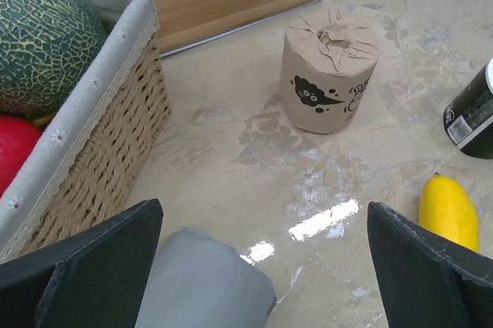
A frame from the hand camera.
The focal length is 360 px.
1. To crop this photo so the green fruit at <42, 33> stays in but the tan printed roll at <329, 59> is cut off, which side should I trim from, right or left?
Right
2. Under the convention that brightness falls off with distance from the lens in a depth image, which object shows up more dimly, the green fruit at <42, 33> or the tan printed roll at <329, 59>?
The tan printed roll
3. Which way should the tan printed roll at <329, 59> be pushed to move it toward the middle of the photo, right or left?
Left
